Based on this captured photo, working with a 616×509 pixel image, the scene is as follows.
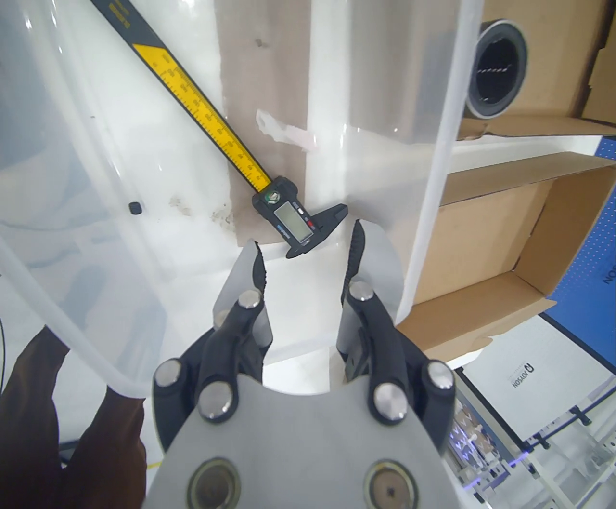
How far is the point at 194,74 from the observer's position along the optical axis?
13.6 cm

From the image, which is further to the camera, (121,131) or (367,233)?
(121,131)

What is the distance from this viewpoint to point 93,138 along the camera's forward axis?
0.137m

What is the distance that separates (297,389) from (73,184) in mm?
399

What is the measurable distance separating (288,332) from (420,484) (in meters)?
0.265

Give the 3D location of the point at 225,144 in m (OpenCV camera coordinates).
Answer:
(-0.055, -0.068, 0.154)

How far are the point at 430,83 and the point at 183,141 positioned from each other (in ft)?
0.492

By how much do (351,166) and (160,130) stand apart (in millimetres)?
138

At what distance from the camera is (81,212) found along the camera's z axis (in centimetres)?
13.7

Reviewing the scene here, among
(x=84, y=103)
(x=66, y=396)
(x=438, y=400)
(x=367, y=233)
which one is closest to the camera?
(x=438, y=400)

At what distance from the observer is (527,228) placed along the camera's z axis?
330mm

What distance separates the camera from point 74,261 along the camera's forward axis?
0.122 m

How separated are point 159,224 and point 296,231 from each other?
0.109 metres

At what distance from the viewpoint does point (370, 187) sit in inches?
6.46

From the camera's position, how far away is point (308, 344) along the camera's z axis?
0.528ft

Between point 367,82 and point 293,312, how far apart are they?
23.6cm

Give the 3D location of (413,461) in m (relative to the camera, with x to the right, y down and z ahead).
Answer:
(0.023, 0.047, 0.047)

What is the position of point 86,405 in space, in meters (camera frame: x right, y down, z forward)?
(-1.303, 0.945, 1.229)

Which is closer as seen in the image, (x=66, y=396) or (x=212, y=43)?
(x=212, y=43)

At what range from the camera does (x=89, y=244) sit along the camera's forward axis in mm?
139

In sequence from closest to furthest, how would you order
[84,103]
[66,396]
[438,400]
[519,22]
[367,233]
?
1. [438,400]
2. [367,233]
3. [84,103]
4. [519,22]
5. [66,396]

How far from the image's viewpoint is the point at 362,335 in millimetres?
74

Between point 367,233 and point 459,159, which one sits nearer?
point 367,233
